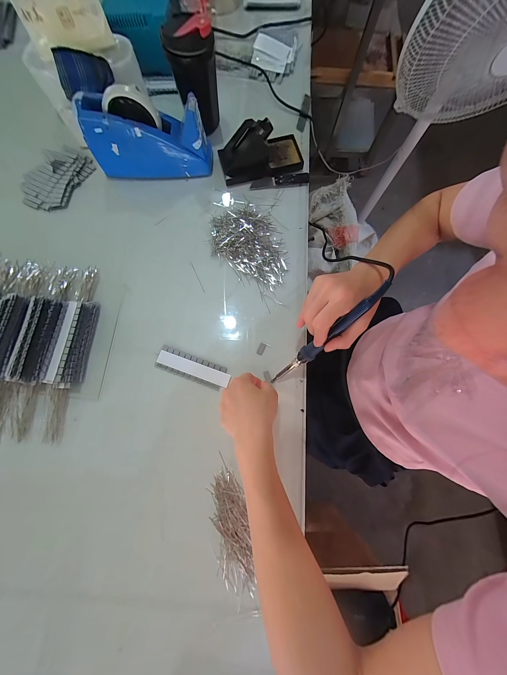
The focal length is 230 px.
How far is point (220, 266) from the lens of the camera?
426mm

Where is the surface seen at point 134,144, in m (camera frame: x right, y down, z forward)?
(-0.212, -0.342, 0.409)

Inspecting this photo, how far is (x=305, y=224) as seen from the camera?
1.467 feet

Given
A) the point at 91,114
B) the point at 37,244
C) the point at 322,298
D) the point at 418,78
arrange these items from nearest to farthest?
the point at 322,298, the point at 91,114, the point at 37,244, the point at 418,78

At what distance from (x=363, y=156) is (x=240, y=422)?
177.4cm

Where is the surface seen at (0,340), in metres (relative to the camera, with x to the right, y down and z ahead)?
(-0.388, 0.004, 0.354)

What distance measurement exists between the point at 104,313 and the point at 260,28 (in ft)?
2.492

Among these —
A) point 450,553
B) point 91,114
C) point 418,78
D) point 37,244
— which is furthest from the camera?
point 450,553

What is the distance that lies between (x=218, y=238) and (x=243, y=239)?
46mm

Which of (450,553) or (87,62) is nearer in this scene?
(87,62)

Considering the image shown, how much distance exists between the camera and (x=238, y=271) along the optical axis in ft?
1.388

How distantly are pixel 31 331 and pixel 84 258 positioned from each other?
15.2 cm

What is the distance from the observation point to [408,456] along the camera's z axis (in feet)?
1.290

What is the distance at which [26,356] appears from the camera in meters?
0.345

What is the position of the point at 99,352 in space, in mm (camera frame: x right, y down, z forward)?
(-265, 25, 395)

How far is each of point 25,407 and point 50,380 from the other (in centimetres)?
7.5

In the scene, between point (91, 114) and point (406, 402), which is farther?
point (91, 114)

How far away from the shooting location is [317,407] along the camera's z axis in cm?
48.3

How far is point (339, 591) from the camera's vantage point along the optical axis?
0.553 metres

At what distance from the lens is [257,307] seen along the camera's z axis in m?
0.410

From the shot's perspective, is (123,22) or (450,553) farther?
(450,553)

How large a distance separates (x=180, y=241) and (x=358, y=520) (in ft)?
4.390

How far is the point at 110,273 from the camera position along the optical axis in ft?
1.351
